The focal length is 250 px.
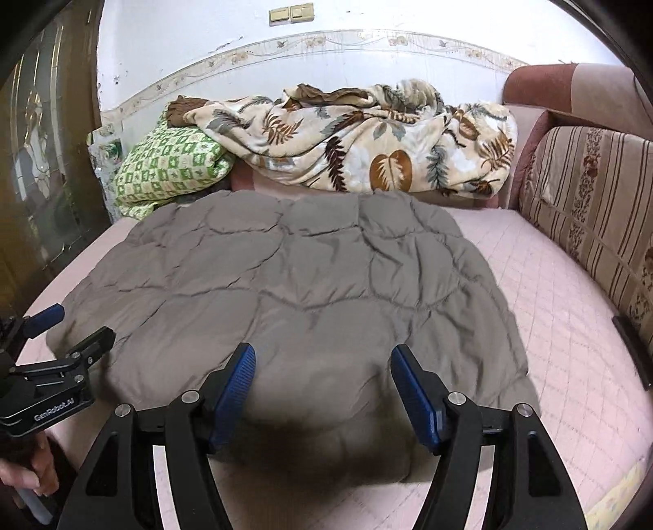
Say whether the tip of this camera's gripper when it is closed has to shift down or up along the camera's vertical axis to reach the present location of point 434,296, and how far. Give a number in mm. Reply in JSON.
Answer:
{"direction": "up", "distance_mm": 24}

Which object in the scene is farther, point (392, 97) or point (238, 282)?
point (392, 97)

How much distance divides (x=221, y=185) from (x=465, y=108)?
85.7 cm

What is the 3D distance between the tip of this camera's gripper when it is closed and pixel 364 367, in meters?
0.03

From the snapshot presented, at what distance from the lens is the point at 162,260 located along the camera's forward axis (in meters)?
0.23

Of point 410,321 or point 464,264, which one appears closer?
point 410,321

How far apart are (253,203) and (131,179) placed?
68.4 cm

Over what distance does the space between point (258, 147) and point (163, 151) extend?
31.3 cm

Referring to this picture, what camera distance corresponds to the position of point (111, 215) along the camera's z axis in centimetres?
85.6

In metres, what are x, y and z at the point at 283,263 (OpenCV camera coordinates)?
(-0.033, -0.015, 0.215)

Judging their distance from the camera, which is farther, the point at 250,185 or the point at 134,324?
the point at 250,185

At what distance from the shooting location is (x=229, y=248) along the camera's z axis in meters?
0.23

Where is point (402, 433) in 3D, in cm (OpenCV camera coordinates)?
(4.3, 8.2, 11.2)

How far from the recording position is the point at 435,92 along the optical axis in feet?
1.85

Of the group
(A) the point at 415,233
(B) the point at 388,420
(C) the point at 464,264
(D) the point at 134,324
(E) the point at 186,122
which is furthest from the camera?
(E) the point at 186,122

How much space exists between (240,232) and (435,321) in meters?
0.21

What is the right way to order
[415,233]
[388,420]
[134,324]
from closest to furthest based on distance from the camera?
[388,420]
[134,324]
[415,233]

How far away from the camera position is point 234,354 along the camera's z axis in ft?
0.35

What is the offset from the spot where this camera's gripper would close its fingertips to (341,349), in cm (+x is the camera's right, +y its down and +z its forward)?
(1.1, 0.6, 2.4)

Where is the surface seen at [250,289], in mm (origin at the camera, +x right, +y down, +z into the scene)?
(-57, 7, 193)

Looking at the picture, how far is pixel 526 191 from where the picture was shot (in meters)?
0.50

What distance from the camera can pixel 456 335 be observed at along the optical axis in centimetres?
15.5

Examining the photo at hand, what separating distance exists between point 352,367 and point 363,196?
0.22 metres

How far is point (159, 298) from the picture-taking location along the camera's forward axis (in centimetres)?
18.8

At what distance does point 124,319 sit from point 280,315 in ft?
0.49

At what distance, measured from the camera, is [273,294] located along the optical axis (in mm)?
189

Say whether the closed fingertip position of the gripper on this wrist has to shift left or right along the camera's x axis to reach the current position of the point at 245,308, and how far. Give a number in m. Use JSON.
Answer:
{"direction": "left", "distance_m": 0.057}
